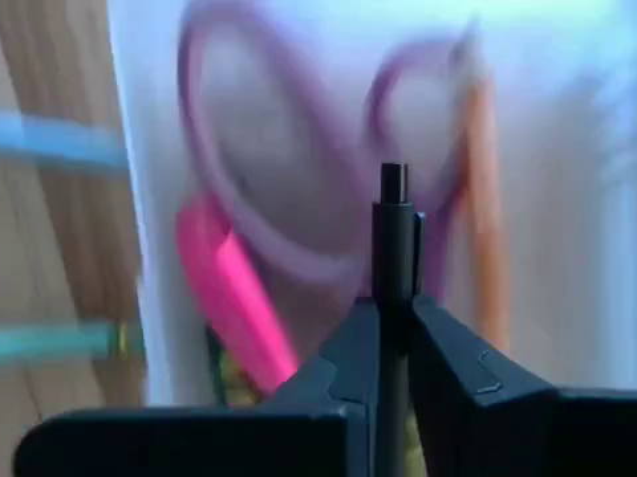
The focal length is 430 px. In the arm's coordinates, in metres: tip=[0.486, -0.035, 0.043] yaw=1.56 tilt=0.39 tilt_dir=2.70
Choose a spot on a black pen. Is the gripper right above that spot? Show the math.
Black pen: pixel (394, 227)
Where the gripper would land: (355, 294)
Gap right in the picture ≈ 0.000 m
Gap up in the picture ≈ 0.021 m
Picture right, in the arm's axes = (cos(yaw), sin(yaw)) = (cos(1.56), sin(1.56)) = (0.011, 1.000)
Picture up, in the arm's axes = (-sin(yaw), cos(yaw)) = (-1.000, 0.011)
Move = gap right · picture right + gap up · picture up = 0.000 · (0.011, 1.000) + 0.021 · (-1.000, 0.011) = (-0.021, 0.000) m
Target = tip + move = (0.486, -0.035) + (-0.021, 0.000) = (0.465, -0.035) m
Distance to move = √((-0.021)² + 0.000²) = 0.021 m
Lined up (within 0.02 m)? 0.021 ≥ 0.02, so no
